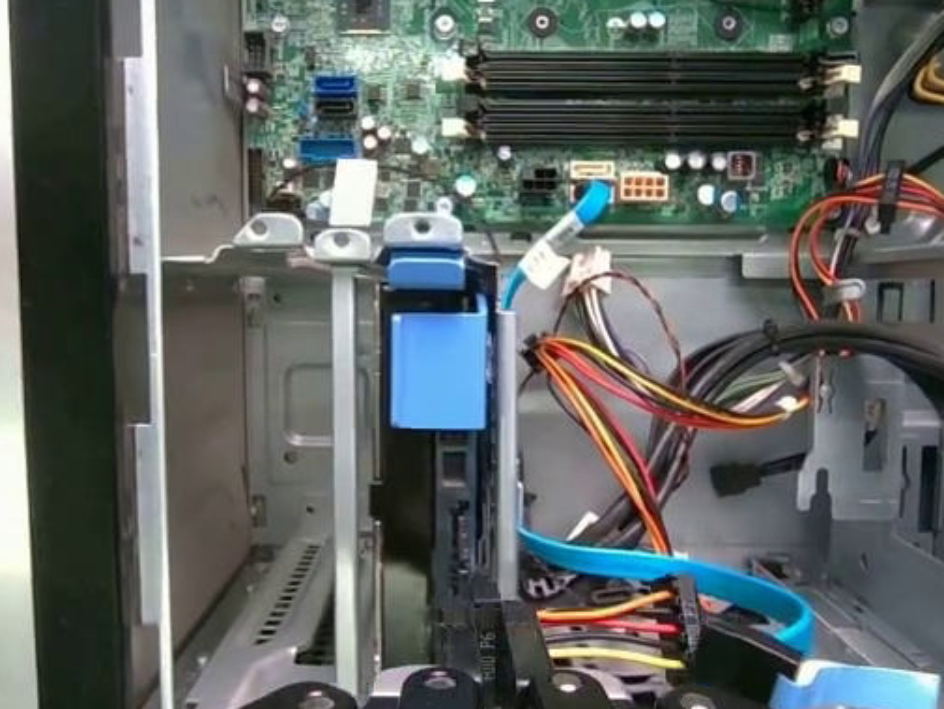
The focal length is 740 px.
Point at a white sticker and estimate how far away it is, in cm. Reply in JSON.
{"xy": [543, 264], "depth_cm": 25.3}
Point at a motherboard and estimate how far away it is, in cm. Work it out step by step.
Location: (518, 47)
Endpoints: (243, 59), (851, 59)
Size in the image = 851 - 243 = 608 px
Real size ≈ 23.6 cm
Distance = focal length · real size / size in the image = 740 · 23.6 / 608 = 28.7 cm
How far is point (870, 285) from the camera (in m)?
0.277
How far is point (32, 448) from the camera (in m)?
0.151
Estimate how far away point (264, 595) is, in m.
0.253
